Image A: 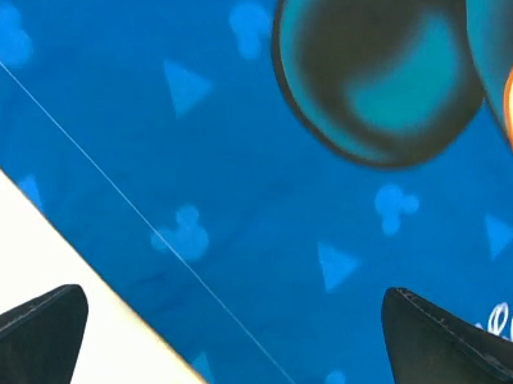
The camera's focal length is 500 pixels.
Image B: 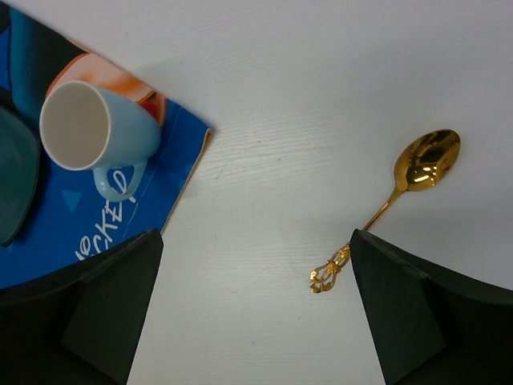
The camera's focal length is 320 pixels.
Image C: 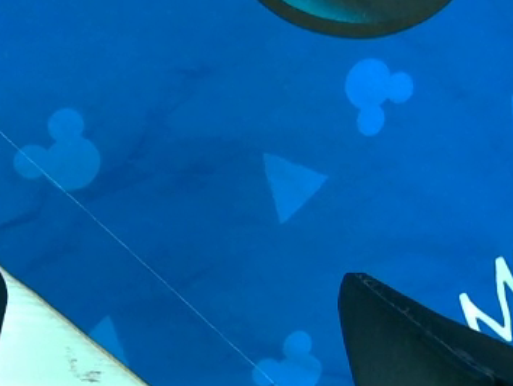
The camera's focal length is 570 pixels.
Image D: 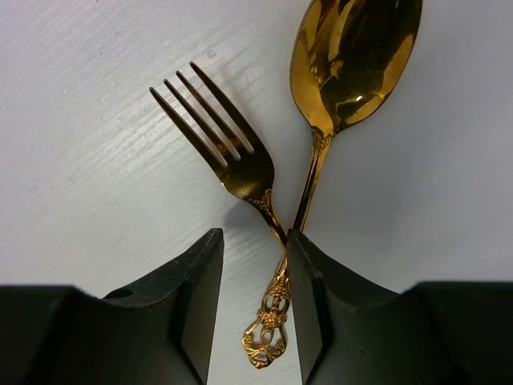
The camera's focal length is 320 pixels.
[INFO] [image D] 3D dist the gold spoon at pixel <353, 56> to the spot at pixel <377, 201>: 7.1 cm.
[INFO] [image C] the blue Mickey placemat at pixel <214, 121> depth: 26.0 cm.
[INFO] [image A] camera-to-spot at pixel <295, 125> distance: 33.8 cm.
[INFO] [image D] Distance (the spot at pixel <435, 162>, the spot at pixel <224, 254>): 10.9 cm.
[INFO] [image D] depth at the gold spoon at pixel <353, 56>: 10.8 cm.
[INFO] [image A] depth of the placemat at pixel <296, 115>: 33.8 cm.
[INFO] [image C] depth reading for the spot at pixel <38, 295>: 24.6 cm.
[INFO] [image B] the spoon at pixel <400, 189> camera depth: 30.3 cm.
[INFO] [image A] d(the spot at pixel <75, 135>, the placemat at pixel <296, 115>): 14.0 cm.
